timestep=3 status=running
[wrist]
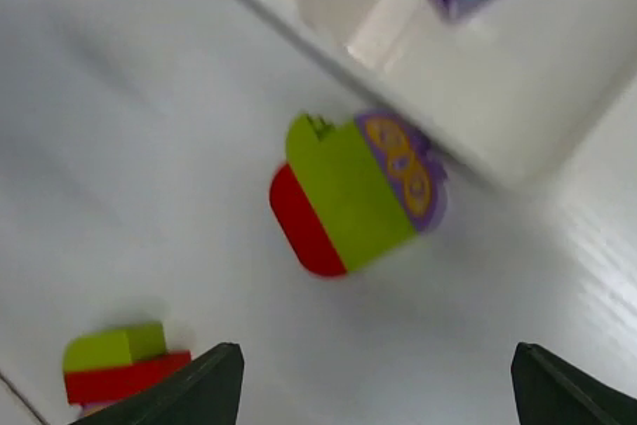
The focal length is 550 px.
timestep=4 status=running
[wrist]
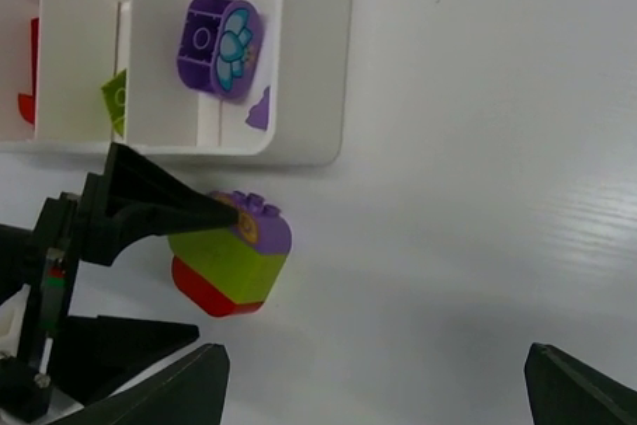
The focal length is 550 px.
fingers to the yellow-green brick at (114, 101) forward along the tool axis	29.4 cm
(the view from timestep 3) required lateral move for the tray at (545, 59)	Right
